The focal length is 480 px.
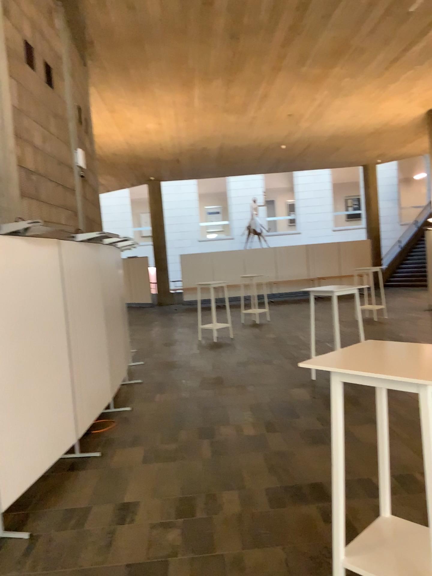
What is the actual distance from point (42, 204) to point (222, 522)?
3214 mm

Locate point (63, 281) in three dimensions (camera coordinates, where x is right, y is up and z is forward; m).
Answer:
(-1.35, 0.00, 4.25)

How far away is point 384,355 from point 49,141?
4115 mm

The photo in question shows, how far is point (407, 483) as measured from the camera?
10.5 ft

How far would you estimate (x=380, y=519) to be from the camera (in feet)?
7.68

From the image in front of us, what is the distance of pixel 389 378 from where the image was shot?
180 cm

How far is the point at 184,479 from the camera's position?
3584 mm

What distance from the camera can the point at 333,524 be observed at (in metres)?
2.03

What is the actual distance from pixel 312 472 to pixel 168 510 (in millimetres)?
1085

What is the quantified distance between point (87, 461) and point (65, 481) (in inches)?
14.5

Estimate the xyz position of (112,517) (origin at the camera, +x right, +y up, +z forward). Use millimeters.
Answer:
(-671, -1543, 3127)

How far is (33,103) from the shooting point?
4.47 m

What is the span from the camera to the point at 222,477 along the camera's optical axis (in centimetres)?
357

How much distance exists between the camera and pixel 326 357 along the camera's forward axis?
204 centimetres

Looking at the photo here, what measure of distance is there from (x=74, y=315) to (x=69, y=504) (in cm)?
169

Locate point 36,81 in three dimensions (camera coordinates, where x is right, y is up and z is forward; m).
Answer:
(-1.70, 1.91, 4.55)

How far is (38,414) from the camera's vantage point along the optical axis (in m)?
3.57
